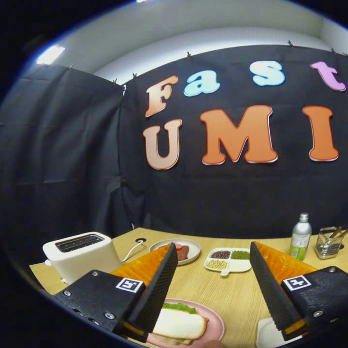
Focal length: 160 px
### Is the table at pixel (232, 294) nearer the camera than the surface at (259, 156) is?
Yep

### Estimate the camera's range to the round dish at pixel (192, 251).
54.2 centimetres

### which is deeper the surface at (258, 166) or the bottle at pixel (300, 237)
The surface at (258, 166)

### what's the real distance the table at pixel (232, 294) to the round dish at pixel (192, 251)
28.9 centimetres

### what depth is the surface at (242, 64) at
67.9 centimetres

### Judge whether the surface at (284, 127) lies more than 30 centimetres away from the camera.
Yep

